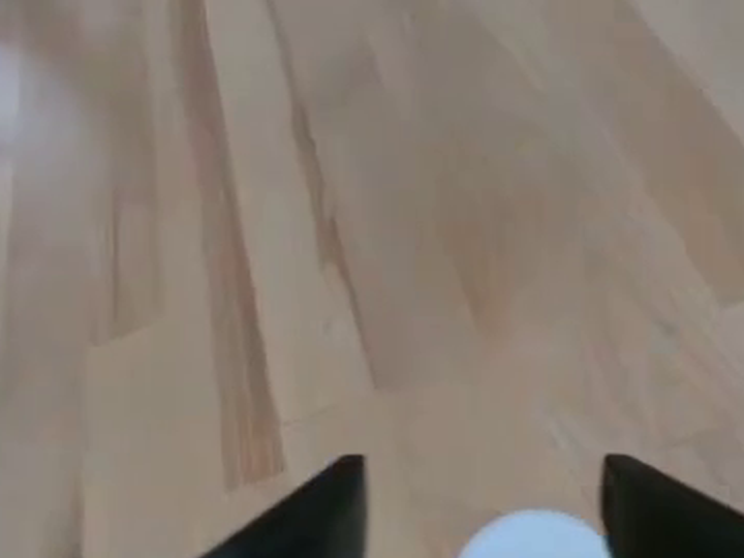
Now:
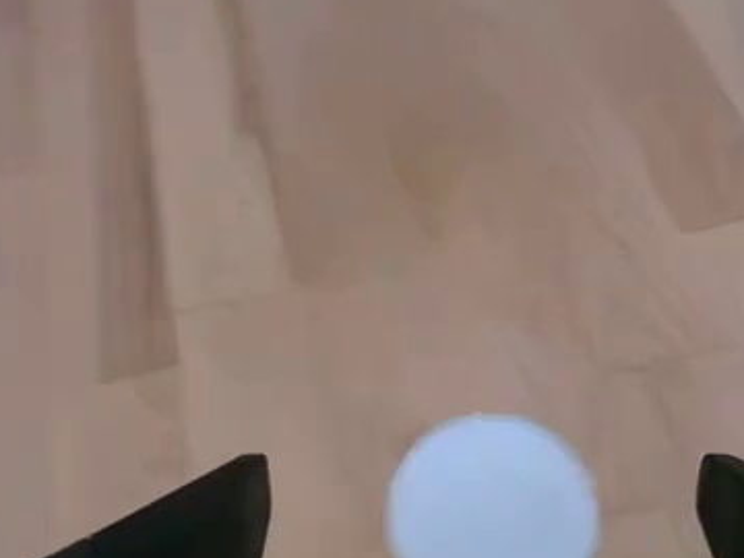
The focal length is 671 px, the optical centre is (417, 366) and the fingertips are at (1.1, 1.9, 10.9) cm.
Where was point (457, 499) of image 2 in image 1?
out of view
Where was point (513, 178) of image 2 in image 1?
[559, 272]
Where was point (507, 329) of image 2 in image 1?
[563, 415]
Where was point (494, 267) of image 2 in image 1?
[547, 358]
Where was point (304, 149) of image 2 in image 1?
[377, 269]
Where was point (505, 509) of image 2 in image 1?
out of view
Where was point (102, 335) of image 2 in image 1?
[225, 449]
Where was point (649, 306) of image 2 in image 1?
[698, 380]
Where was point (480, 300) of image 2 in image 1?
[536, 390]
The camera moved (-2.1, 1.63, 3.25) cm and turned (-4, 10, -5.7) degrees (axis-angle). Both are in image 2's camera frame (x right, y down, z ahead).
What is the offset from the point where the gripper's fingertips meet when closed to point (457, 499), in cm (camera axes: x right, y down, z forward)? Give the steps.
In image 1: out of view, so can't triangulate
Depth by eye ≈ 14.2 cm
Right of the camera = (x - centre x) × depth / focal length = (457 - 417) × 14.2 / 671 = 0.8 cm
Down from the camera = (y - centre y) × depth / focal length = (499 - 366) × 14.2 / 671 = 2.8 cm
From the fingertips = (right, down, depth) - fingertips = (0.8, 2.8, 14.2) - (1.1, 1.9, 10.9) = (-0.3, 0.9, 3.3) cm
Between the fingers? no
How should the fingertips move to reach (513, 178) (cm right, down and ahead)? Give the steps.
In image 1: (559, 272)
Lens distortion: small
Corrected for the turn = (559, 272) rotated by (4, -10, 5.7) degrees = (452, 235)
Shift in x = 452 - 513 = -61 px
Pixels from centre = 452 - 417 = 35 px
Depth = (focal length × move right - pixels from centre × move ahead) / shift = (671 × (-2.1) - 35 × 3.25) / (-61) = (-1409.1 - 113.75) / (-61) = -1522.85 / (-61) = 25.0 cm
Right of the camera = (x - centre x) × depth / focal length = (513 - 417) × 25.0 / 671 = 3.6 cm
Down from the camera = (y - centre y) × depth / focal length = (178 - 366) × 25.0 / 671 = -7.0 cm
From the fingertips = (right, down, depth) - fingertips = (3.6, -7.0, 25.0) - (1.1, 1.9, 10.9) = (2.5, -8.9, 14.1) cm
Between the fingers? no
